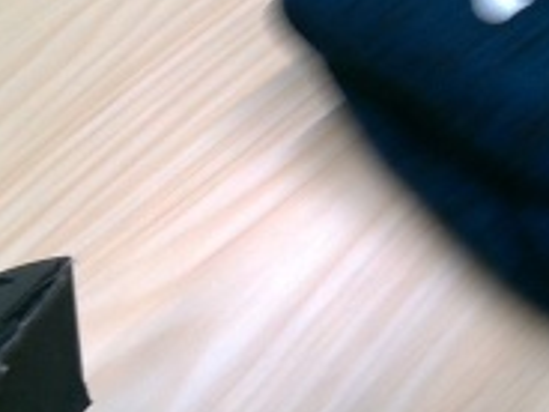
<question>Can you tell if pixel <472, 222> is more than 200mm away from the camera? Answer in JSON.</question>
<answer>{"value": false}</answer>
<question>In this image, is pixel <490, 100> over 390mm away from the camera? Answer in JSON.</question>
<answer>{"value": false}</answer>
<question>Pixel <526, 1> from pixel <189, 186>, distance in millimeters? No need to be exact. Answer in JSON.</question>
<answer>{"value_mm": 105}</answer>
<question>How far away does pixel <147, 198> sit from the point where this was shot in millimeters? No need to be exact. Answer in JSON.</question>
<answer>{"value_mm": 184}</answer>
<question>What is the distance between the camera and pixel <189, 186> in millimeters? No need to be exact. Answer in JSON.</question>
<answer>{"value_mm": 185}</answer>
